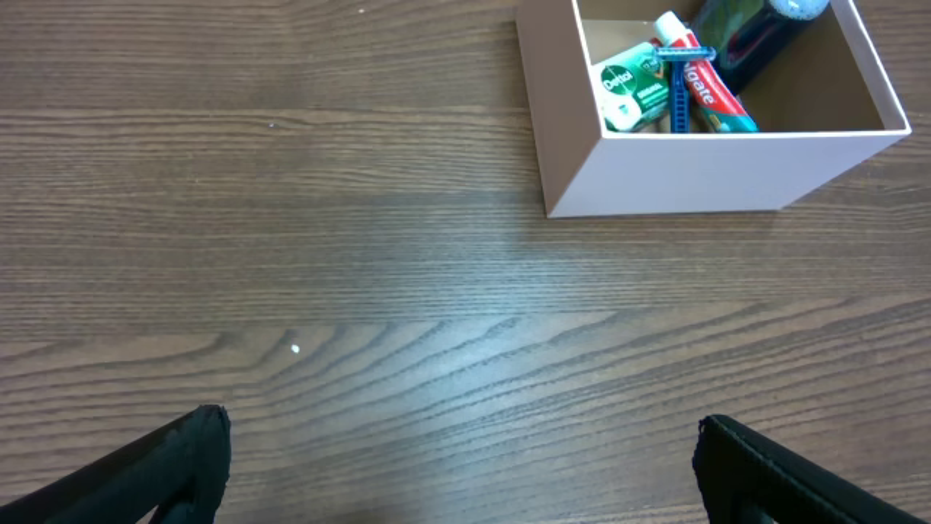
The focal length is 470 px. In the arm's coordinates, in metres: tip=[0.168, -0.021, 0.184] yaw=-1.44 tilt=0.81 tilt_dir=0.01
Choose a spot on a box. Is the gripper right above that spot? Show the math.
Box: at (822, 104)
Going straight down, the gripper lands at: (422, 431)
Gap right in the image ≈ 0.259 m
Gap up in the image ≈ 0.209 m
Image right, in the arm's axes = (cos(yaw), sin(yaw)) = (cos(-1.44), sin(-1.44)) = (0.130, -0.991)
Image up, in the arm's axes = (-sin(yaw), cos(yaw)) = (0.991, 0.130)
Move = gap right · image right + gap up · image up = 0.259 · (0.130, -0.991) + 0.209 · (0.991, 0.130) = (0.241, -0.229) m
Target = tip + move = (0.168, -0.021) + (0.241, -0.229) = (0.409, -0.250) m
Length of the move = √(0.241² + (-0.229)²) = 0.332 m
Lined up (within 0.02 m)? 0.332 ≥ 0.02, so no
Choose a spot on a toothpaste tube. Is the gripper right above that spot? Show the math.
Toothpaste tube: at (725, 114)
Going straight down, the gripper lands at: (422, 431)
Gap right in the image ≈ 0.210 m
Gap up in the image ≈ 0.217 m
Image right, in the arm's axes = (cos(yaw), sin(yaw)) = (cos(-1.44), sin(-1.44)) = (0.130, -0.991)
Image up, in the arm's axes = (-sin(yaw), cos(yaw)) = (0.991, 0.130)
Move = gap right · image right + gap up · image up = 0.210 · (0.130, -0.991) + 0.217 · (0.991, 0.130) = (0.242, -0.180) m
Target = tip + move = (0.168, -0.021) + (0.242, -0.180) = (0.410, -0.201) m
Length of the move = √(0.242² + (-0.180)²) = 0.302 m
Lined up (within 0.02 m)? 0.302 ≥ 0.02, so no
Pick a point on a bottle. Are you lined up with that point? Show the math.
Bottle: at (748, 28)
Going straight down, the gripper lands at: (422, 431)
Gap right in the image ≈ 0.210 m
Gap up in the image ≈ 0.260 m
Image right, in the arm's axes = (cos(yaw), sin(yaw)) = (cos(-1.44), sin(-1.44)) = (0.130, -0.991)
Image up, in the arm's axes = (-sin(yaw), cos(yaw)) = (0.991, 0.130)
Move = gap right · image right + gap up · image up = 0.210 · (0.130, -0.991) + 0.260 · (0.991, 0.130) = (0.285, -0.174) m
Target = tip + move = (0.168, -0.021) + (0.285, -0.174) = (0.453, -0.195) m
Length of the move = √(0.285² + (-0.174)²) = 0.334 m
Lined up (within 0.02 m)? 0.334 ≥ 0.02, so no
